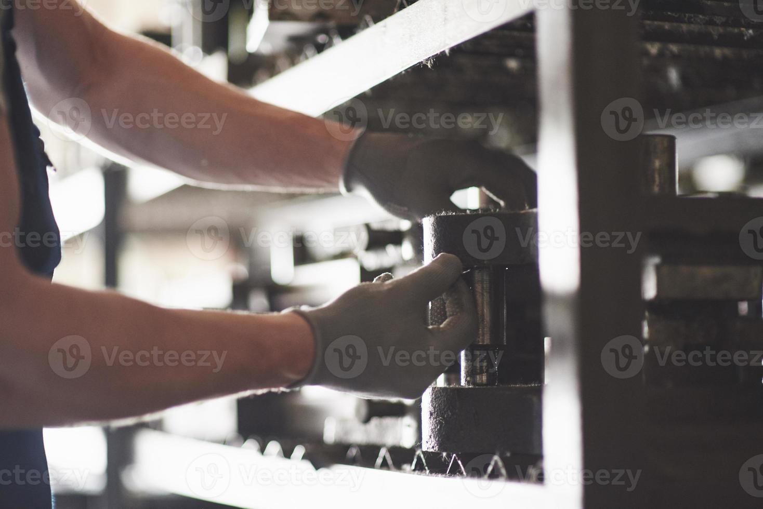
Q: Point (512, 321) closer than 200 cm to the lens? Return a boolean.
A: true
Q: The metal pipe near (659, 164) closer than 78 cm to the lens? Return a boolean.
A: false
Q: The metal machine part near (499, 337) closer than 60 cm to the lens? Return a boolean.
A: false
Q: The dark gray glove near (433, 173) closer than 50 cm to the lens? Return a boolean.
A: false
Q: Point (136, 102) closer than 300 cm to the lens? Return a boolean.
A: true
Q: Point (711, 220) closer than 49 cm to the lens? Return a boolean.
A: false
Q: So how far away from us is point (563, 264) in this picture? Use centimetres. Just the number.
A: 94.3
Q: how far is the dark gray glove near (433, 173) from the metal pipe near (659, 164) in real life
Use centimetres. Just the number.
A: 21.6
